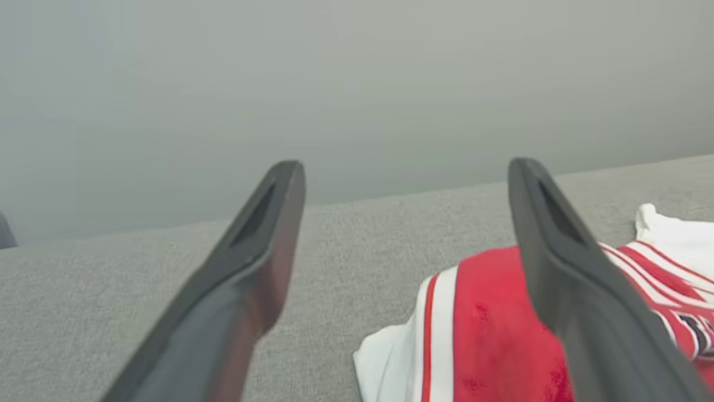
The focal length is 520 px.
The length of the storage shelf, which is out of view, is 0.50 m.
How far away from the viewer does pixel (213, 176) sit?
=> 671 mm.
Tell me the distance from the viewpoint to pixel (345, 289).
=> 349 mm.
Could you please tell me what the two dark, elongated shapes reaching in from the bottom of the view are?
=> The gripper's fingers
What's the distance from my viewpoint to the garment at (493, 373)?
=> 216 mm.
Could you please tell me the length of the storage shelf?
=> 0.50 m
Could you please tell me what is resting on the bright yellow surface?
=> The surface is actually grey, and a piece of striped fabric is resting on it.
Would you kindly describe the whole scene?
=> A red and white piece of fabric with striped bands lies crumpled on a grey textured surface, toward the right side of the view. Two dark gripper fingers reach in from the bottom, and a plain pale grey background fills the upper part.
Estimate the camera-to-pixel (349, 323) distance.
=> 323 mm.
